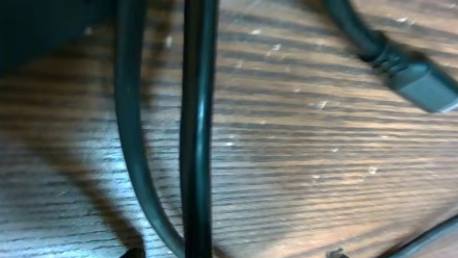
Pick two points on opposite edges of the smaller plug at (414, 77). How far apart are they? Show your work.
True size ≈ 1.1 cm
Edges: (401, 95), (428, 60)
Size in pixels = √((428 - 401)² + (95 - 60)²) = 44 px
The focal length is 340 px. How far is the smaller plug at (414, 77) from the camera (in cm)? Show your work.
Distance from the camera = focal length × true size / size in pixels = 340 × 1.1 / 44 = 8.5 cm
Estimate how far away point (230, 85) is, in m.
0.072
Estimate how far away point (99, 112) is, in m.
0.066
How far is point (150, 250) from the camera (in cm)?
9.7
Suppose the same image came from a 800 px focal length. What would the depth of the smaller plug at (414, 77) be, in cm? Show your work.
Distance from the camera = focal length × true size / size in pixels = 800 × 1.1 / 44 = 20.0 cm
